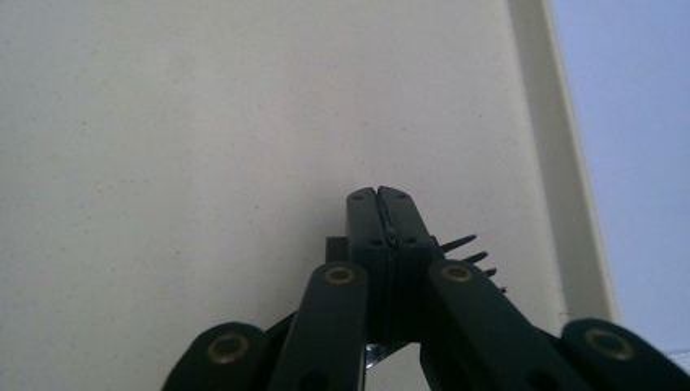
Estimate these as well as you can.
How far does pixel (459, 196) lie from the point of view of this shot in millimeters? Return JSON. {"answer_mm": 126}
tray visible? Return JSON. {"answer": true}
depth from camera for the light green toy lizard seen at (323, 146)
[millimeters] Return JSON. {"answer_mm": null}
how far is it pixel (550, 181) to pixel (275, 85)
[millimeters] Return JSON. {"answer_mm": 105}
